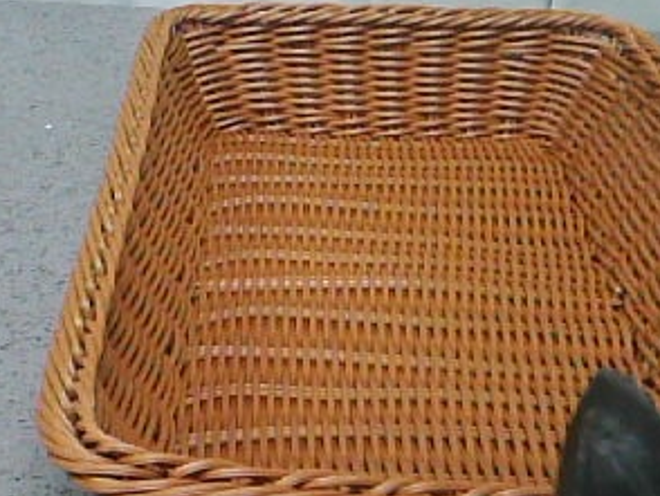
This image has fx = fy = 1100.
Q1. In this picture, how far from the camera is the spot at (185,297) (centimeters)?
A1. 42.5 centimeters.

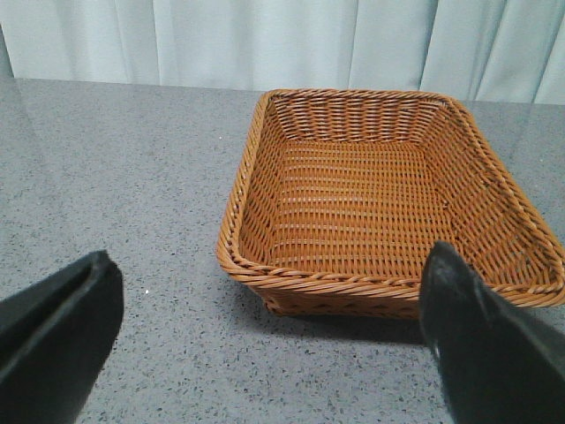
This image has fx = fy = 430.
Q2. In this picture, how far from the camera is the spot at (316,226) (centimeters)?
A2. 41.2 centimeters.

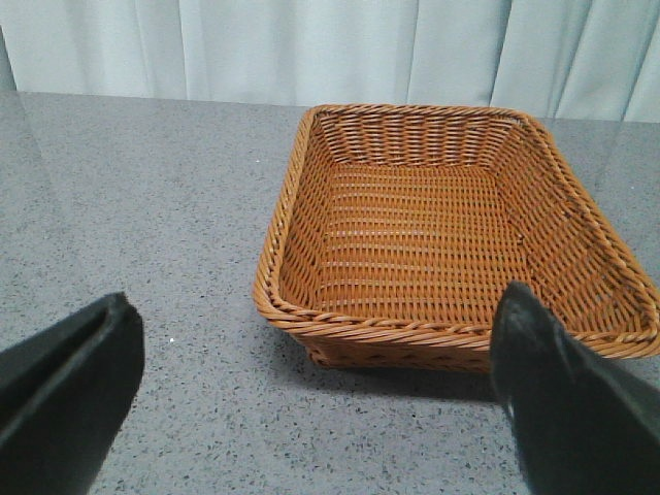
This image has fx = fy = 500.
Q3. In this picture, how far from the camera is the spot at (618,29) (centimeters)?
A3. 65.3 centimeters.

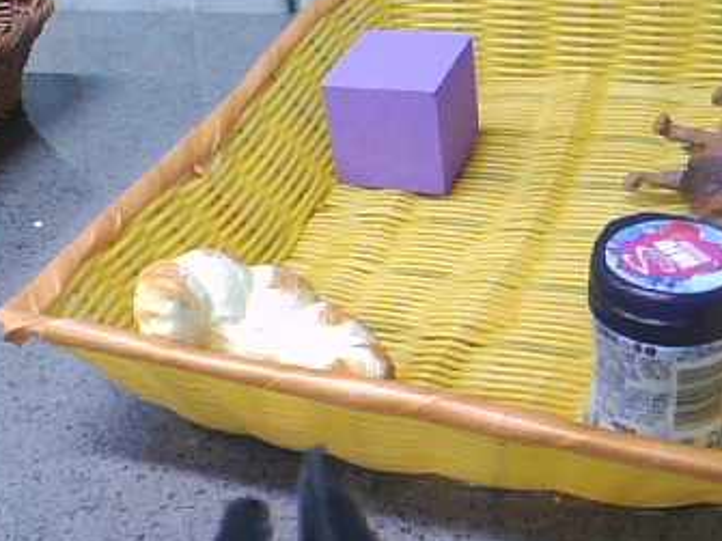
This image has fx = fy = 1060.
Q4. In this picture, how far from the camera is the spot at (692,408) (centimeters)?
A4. 34.4 centimeters.

